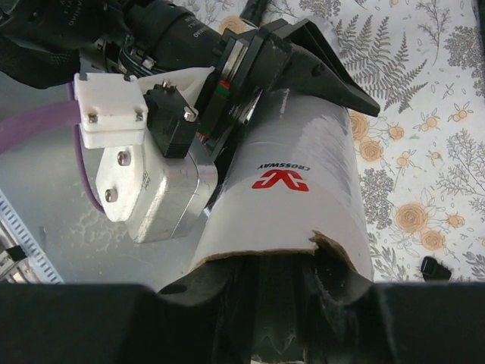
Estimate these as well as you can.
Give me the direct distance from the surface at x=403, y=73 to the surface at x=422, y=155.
0.107 m

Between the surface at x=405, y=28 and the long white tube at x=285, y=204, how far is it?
0.392 m

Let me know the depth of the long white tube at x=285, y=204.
0.109 m

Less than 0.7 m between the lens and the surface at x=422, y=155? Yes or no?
yes

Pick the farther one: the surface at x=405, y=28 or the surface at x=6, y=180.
the surface at x=6, y=180

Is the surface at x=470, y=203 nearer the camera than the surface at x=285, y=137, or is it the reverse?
the surface at x=285, y=137

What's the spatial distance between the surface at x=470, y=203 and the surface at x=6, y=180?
0.786 m

